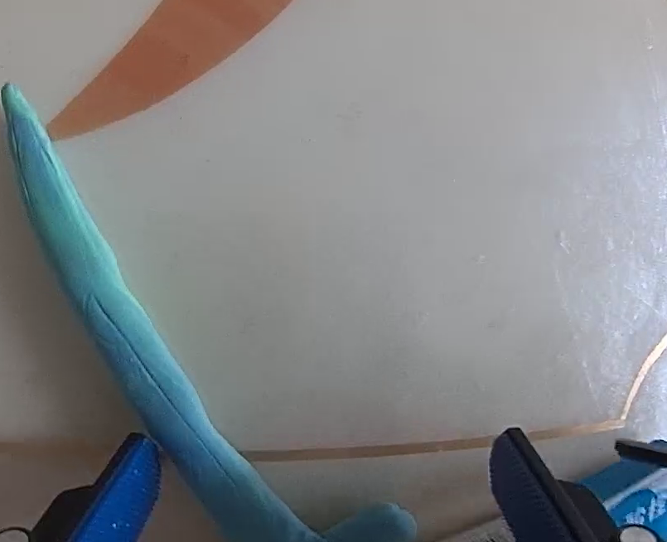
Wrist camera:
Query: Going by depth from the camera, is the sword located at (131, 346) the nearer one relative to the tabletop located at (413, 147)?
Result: yes
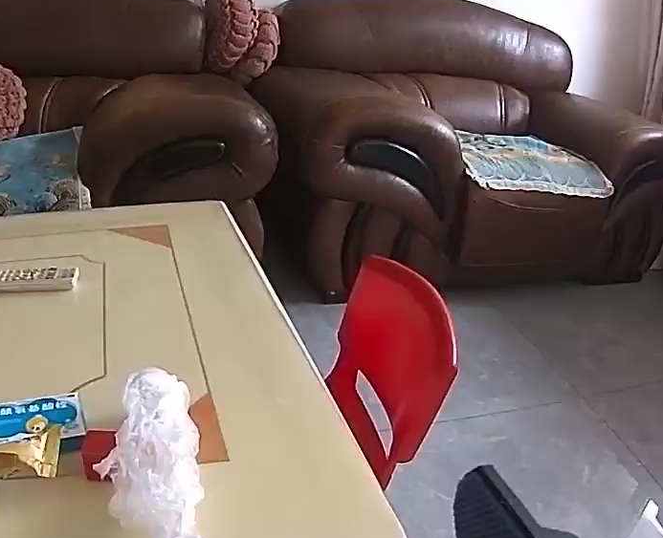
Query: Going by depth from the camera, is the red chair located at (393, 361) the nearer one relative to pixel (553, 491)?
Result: yes
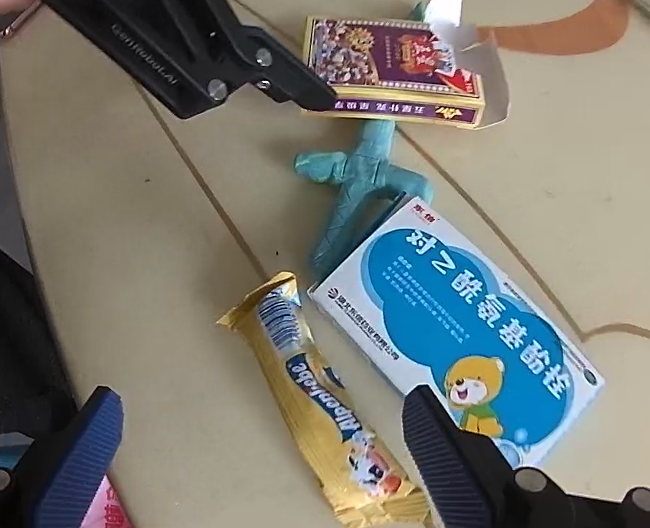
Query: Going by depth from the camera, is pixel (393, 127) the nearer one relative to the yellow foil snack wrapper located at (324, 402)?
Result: no
